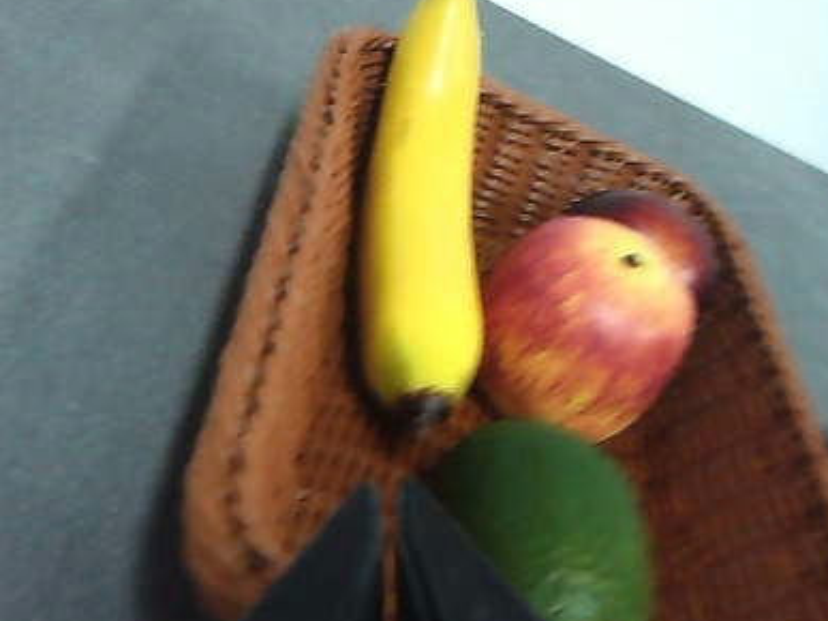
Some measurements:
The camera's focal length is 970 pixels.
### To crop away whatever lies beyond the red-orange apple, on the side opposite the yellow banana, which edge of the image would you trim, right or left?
right

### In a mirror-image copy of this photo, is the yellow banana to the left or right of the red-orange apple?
right

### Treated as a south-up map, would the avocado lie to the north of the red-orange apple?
yes

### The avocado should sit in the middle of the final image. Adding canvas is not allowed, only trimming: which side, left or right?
left

